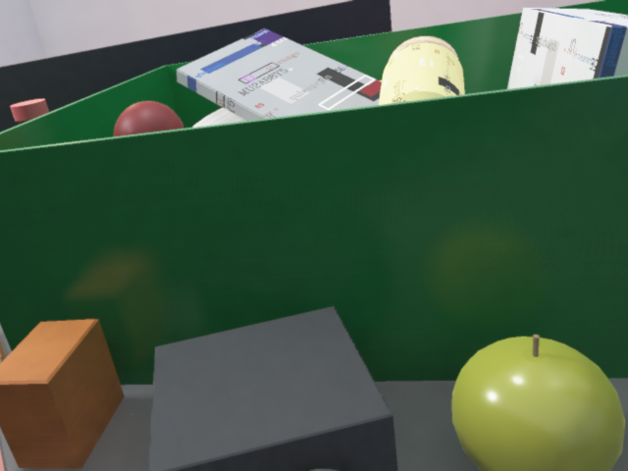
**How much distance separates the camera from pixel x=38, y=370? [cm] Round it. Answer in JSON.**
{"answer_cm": 29}

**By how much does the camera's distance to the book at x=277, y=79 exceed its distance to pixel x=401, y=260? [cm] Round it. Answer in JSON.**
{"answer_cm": 21}

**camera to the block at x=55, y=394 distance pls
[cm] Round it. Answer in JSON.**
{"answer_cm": 28}

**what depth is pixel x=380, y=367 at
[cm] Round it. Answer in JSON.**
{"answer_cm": 34}

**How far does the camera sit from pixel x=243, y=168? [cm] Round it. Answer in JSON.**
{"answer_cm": 30}

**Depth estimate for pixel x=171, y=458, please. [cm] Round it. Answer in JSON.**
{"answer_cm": 23}

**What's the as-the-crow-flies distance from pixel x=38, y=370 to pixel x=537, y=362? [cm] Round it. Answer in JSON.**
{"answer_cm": 25}

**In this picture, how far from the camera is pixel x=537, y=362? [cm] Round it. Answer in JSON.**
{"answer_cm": 24}

